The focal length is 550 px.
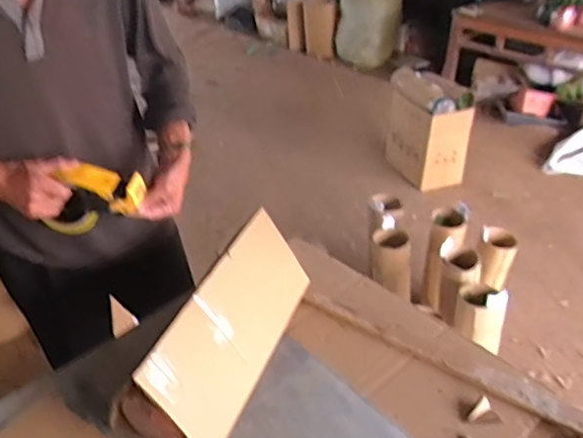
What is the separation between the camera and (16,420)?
0.936m

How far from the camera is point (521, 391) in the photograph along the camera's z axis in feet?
2.972

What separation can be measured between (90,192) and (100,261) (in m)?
0.250

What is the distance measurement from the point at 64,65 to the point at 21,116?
10.9cm

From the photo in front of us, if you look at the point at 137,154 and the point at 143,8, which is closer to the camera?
the point at 143,8

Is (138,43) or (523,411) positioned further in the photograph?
(138,43)

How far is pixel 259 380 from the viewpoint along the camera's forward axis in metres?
0.955

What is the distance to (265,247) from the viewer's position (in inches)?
41.34

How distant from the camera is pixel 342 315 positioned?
1.077 meters

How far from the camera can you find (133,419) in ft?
2.826

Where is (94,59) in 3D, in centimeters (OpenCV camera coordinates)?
(-34.3, -27.7, 95.0)

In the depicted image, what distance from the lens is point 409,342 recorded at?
102.6 cm

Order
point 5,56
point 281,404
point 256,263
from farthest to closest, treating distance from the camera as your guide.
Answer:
point 256,263 > point 281,404 > point 5,56

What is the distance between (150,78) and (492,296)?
3.651 feet

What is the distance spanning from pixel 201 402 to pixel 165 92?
580 mm

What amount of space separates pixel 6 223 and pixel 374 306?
711mm

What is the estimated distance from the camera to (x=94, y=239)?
1.084m

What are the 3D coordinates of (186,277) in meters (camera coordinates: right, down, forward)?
(-0.253, 0.140, 1.326)

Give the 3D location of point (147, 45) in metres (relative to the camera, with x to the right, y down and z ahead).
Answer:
(-0.271, -0.326, 1.029)

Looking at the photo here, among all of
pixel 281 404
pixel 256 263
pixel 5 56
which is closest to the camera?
pixel 5 56

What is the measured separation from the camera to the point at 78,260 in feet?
3.578

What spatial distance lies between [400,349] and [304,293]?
0.226 m

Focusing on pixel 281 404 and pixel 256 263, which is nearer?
pixel 281 404
